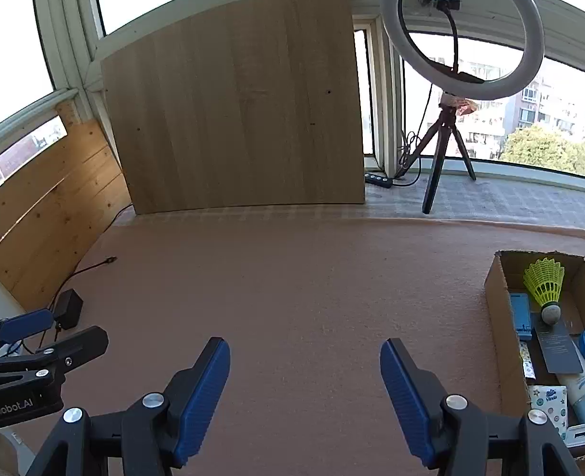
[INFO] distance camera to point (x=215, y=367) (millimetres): 94
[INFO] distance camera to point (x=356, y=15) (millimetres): 393
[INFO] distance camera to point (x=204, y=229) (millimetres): 554
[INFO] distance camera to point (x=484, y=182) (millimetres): 533
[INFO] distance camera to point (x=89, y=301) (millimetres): 461
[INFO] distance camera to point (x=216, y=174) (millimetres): 568
